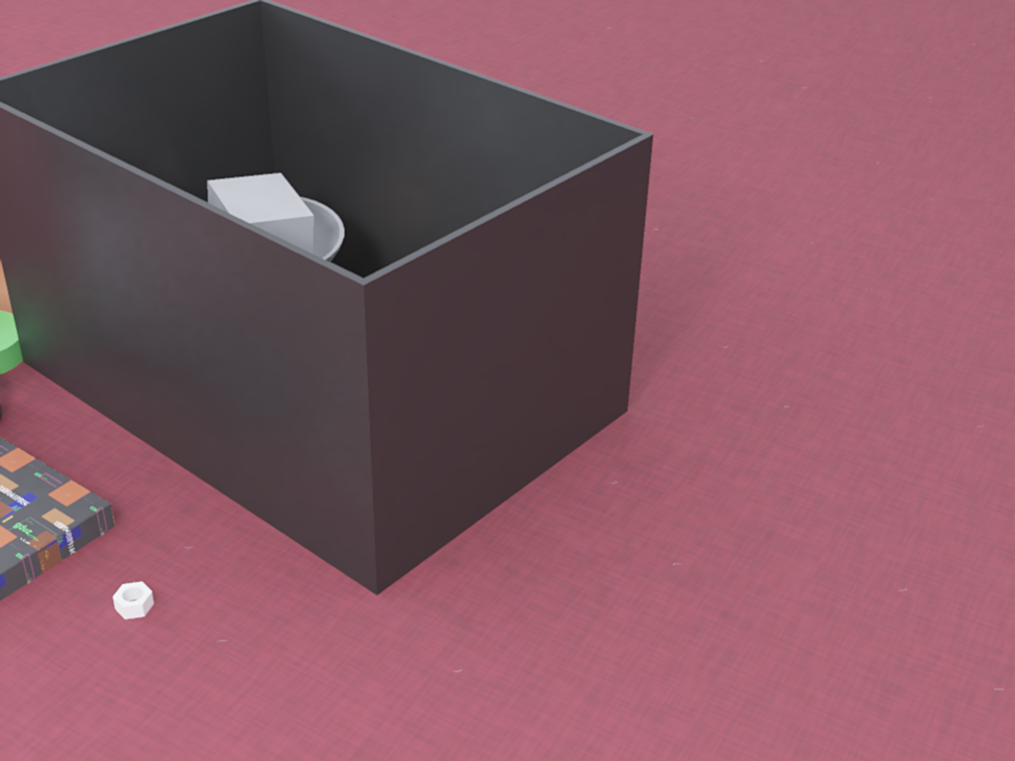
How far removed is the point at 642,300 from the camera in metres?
1.105

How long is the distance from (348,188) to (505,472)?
321mm

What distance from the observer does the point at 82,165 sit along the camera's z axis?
0.821 meters

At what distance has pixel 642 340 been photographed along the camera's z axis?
1.054 meters

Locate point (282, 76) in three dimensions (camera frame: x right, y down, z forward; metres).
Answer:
(-0.181, -0.245, 1.064)

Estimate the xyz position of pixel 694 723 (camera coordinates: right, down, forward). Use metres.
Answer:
(0.103, 0.190, 0.732)

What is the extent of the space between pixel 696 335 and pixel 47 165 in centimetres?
50.6

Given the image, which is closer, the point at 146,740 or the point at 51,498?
the point at 146,740

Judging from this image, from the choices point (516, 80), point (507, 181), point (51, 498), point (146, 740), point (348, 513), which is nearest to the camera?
point (146, 740)

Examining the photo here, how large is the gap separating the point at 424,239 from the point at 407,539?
1.003 ft

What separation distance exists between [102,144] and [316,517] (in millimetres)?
357

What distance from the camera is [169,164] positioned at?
1.036 m

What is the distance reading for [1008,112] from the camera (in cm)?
145.4

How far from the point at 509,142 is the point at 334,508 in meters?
0.298

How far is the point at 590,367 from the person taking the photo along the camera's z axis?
90.4cm

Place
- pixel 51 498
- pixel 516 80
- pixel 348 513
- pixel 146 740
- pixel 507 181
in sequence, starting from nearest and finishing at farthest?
pixel 146 740
pixel 348 513
pixel 51 498
pixel 507 181
pixel 516 80

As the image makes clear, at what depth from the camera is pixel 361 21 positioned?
1.643 metres

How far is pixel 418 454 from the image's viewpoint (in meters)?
0.784

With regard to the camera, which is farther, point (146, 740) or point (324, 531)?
point (324, 531)

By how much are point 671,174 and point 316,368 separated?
25.62 inches

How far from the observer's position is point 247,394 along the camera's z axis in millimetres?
808

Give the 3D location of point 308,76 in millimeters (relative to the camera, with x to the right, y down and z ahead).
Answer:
(-157, -240, 1043)

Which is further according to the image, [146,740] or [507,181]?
[507,181]
